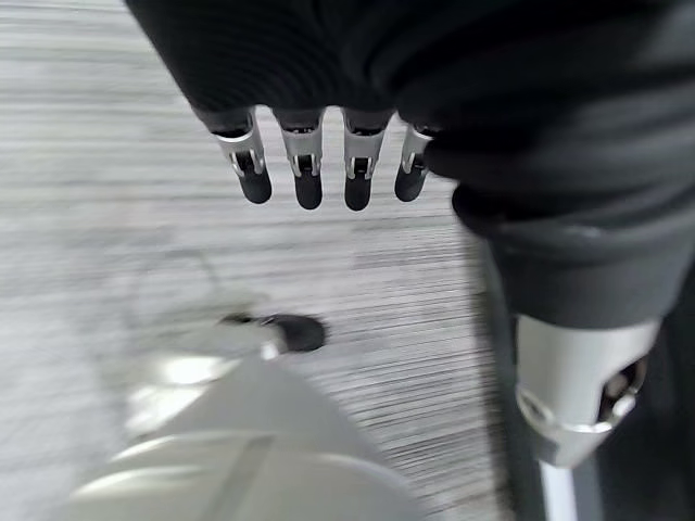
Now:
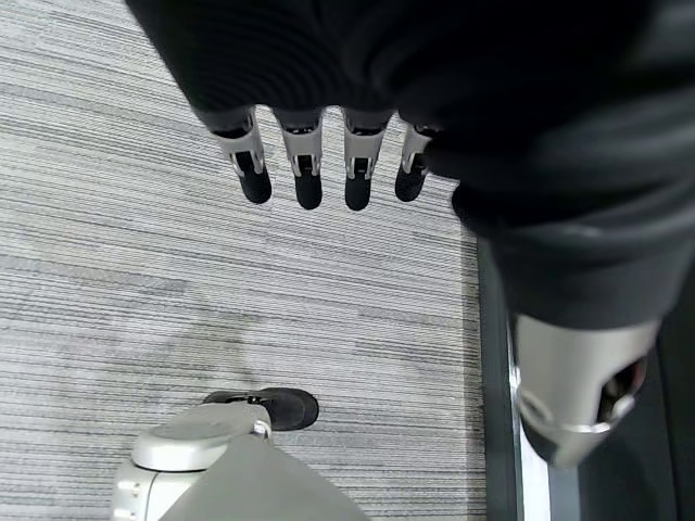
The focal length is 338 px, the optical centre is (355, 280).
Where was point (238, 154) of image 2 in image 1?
on the gripper
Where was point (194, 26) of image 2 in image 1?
on the gripper
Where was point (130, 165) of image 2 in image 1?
[77, 111]
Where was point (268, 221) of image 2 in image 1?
hidden
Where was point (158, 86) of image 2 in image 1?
[79, 14]
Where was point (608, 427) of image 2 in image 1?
on the gripper
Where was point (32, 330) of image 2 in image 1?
[37, 299]
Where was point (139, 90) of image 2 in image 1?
[61, 24]
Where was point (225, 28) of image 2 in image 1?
on the gripper
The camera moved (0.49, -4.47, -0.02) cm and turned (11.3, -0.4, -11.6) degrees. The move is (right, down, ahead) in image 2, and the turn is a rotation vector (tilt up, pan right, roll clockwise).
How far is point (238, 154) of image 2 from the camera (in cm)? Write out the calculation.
In image 1: it moves with the camera, so can't triangulate
Depth by eye ≈ 14.6 cm
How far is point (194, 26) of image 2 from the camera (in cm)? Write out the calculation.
In image 1: it moves with the camera, so can't triangulate
Depth by eye ≈ 6.2 cm
